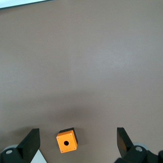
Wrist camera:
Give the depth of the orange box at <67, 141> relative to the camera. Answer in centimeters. Depth: 59.2 centimeters.
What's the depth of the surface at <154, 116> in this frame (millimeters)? 591 millimeters, roughly.
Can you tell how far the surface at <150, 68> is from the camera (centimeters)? Approximately 57.7 centimeters.
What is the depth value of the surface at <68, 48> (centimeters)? The depth is 60.8 centimeters.
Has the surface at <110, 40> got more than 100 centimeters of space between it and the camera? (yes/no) No
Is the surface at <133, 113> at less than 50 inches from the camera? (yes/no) Yes
